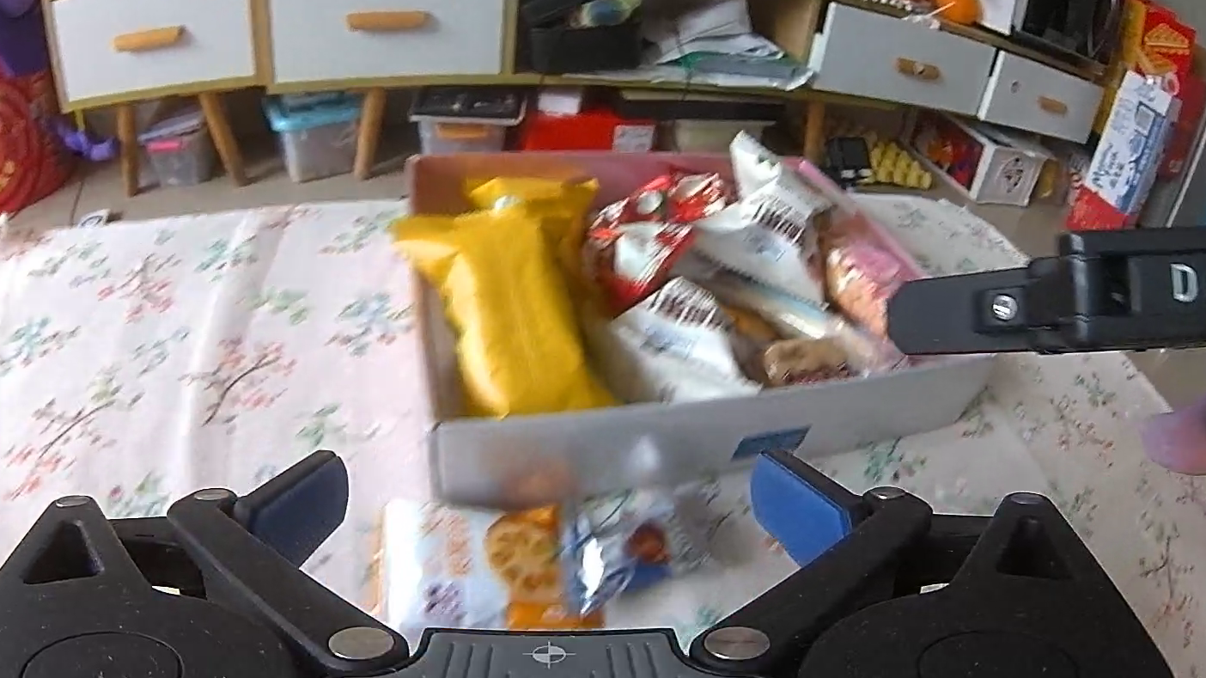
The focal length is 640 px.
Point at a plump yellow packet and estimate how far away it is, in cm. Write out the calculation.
Location: (490, 267)
Edge pixels: (456, 335), (566, 285)
Size in pixels = √((566 - 456)² + (335 - 285)²) = 121 px
Actual size ≈ 4.2 cm
Distance from the camera = focal length · actual size / size in pixels = 640 · 4.2 / 121 = 22.2 cm
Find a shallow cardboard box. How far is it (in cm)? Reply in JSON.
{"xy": [519, 461], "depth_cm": 20.3}
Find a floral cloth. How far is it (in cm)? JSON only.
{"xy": [123, 364], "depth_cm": 25.7}
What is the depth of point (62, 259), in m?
0.311
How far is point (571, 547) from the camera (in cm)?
19.8
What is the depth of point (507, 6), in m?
0.897
